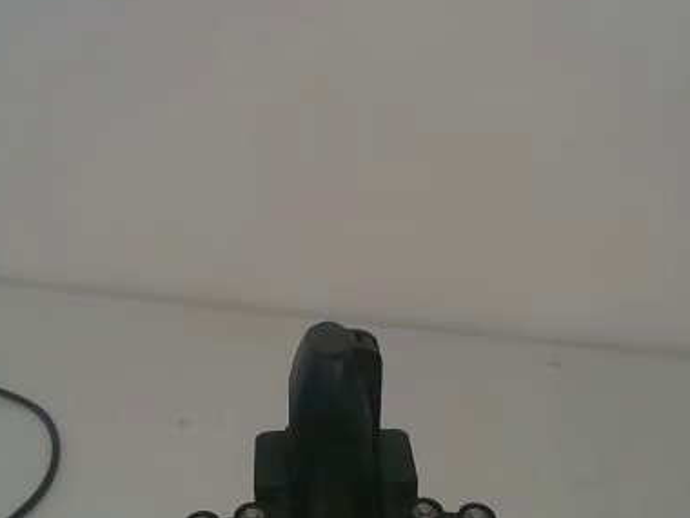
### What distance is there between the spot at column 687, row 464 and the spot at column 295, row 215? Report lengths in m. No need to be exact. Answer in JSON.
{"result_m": 0.32}

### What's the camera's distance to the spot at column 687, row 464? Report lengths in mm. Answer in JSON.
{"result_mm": 435}

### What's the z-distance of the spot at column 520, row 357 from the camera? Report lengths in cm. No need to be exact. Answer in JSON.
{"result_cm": 55}

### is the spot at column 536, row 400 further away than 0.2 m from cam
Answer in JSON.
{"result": true}

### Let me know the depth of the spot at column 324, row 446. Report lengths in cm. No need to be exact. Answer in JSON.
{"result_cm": 15}

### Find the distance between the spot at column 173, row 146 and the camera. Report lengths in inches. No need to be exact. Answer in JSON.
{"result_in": 22}

